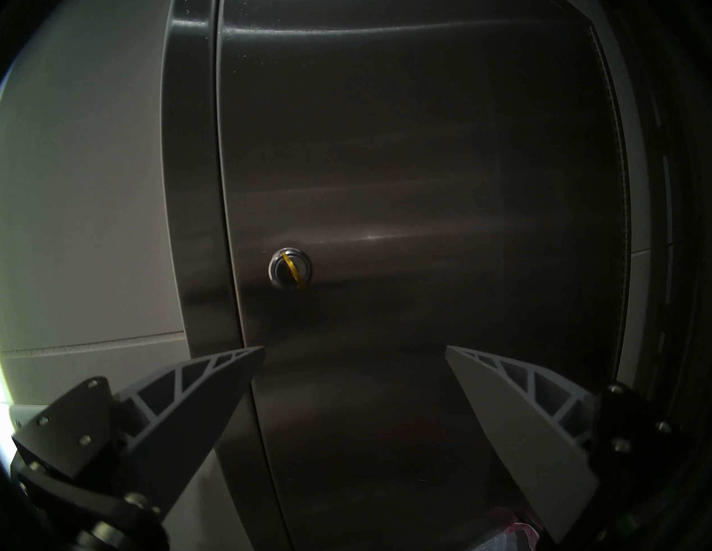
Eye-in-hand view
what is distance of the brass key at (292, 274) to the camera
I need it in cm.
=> Around 13.3 centimeters.
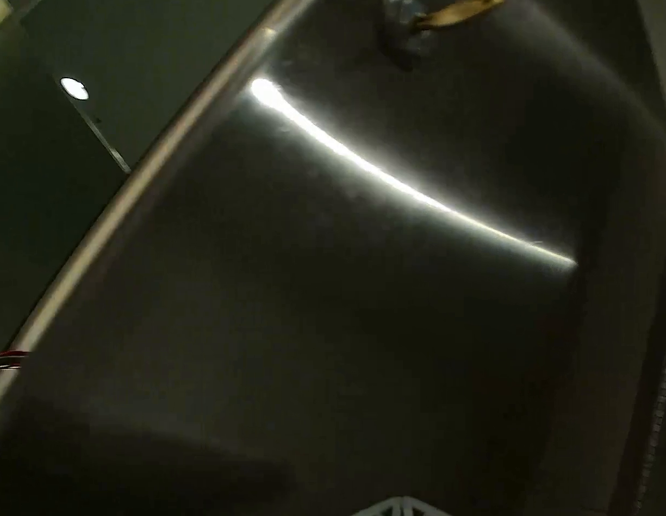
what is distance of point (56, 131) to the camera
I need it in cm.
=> Around 75.7 centimeters.
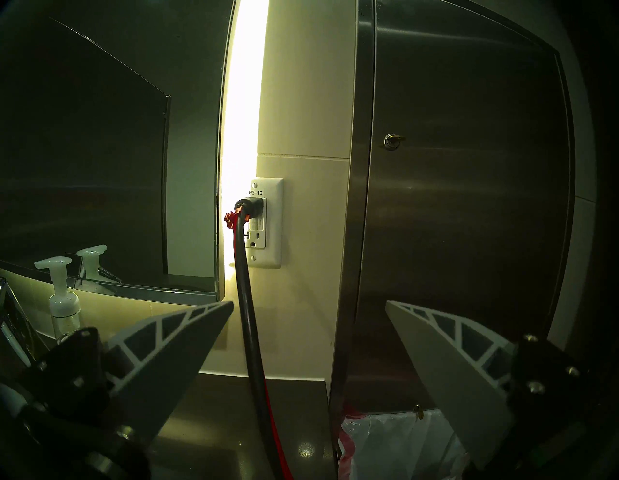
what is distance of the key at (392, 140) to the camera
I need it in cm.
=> Around 29.6 centimeters.
